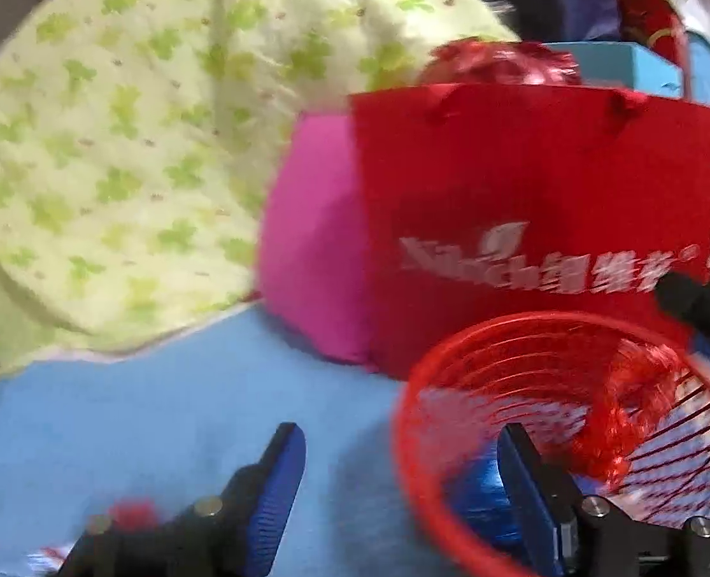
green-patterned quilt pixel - 145,135
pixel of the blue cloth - 158,422
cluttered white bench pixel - not found
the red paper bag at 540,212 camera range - 264 mm
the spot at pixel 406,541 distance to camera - 266 mm
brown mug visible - false
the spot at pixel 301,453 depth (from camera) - 115 mm
